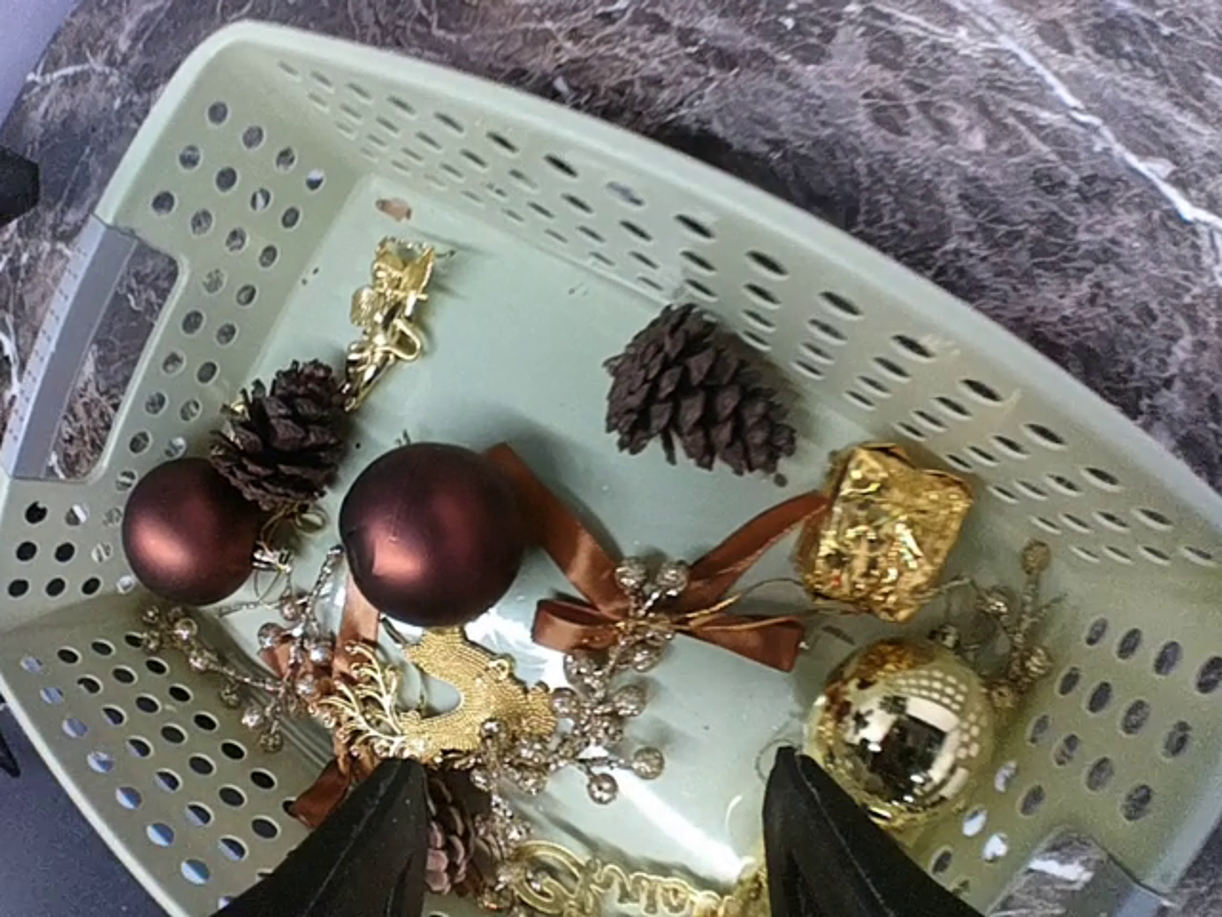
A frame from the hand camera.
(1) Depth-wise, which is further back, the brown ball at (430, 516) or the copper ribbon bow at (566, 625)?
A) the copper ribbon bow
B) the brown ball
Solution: A) the copper ribbon bow
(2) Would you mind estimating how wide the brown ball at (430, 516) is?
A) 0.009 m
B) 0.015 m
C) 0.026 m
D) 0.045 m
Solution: D) 0.045 m
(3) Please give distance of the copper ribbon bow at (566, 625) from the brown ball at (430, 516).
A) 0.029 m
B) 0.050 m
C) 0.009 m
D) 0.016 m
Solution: B) 0.050 m
